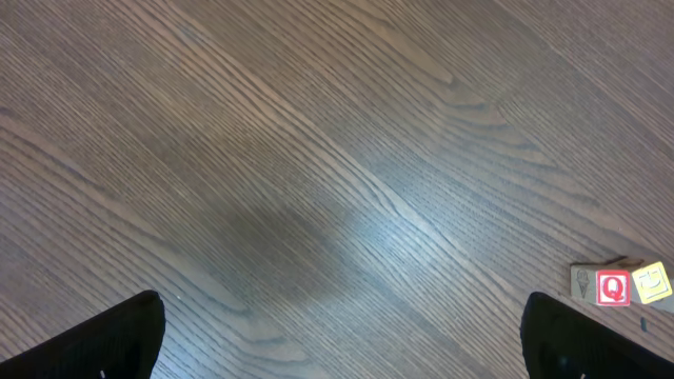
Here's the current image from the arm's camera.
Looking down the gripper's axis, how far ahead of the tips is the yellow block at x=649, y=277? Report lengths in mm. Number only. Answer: 161
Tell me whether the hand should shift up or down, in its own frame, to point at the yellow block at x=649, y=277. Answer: down
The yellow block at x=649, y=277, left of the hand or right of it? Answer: right
